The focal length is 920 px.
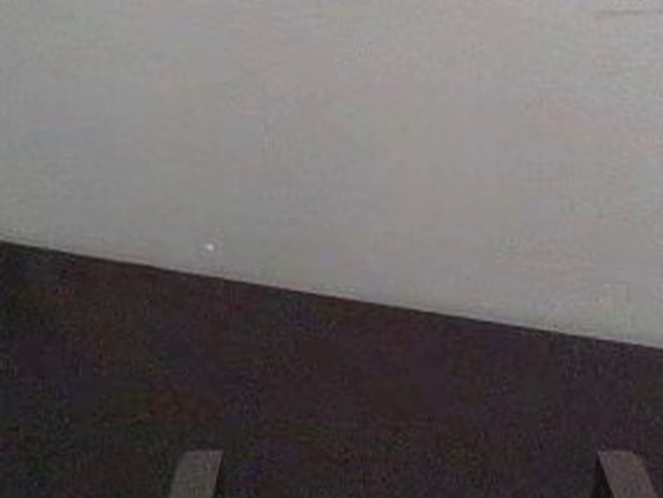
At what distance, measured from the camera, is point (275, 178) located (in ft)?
1.365

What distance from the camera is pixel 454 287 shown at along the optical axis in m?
0.412

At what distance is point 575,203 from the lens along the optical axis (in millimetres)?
371

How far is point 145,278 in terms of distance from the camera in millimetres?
443

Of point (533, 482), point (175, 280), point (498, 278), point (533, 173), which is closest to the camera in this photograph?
point (533, 482)

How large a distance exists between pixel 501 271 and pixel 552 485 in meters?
0.108

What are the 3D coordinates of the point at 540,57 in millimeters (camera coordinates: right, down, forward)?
(80, -74, 345)

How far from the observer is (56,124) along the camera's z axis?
44.6 cm

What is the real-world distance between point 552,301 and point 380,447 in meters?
0.110

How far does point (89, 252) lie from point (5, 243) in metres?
0.043

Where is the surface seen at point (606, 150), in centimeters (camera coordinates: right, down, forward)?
(10.8, -3.9, 35.5)

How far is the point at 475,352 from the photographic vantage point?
1.253 feet

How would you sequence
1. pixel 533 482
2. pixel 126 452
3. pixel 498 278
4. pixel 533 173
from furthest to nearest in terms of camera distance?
1. pixel 498 278
2. pixel 533 173
3. pixel 126 452
4. pixel 533 482

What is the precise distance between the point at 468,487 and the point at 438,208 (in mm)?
124

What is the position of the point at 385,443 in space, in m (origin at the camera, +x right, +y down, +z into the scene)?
(0.020, 0.071, 0.342)

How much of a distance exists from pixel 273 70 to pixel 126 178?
0.103m

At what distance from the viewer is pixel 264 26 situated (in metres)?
0.380

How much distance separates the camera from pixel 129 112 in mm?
427

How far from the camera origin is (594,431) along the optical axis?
0.339 metres

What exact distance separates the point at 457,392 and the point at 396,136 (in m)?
0.108

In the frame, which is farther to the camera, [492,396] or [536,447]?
[492,396]

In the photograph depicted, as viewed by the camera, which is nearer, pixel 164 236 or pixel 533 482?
pixel 533 482

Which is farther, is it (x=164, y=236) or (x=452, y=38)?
(x=164, y=236)
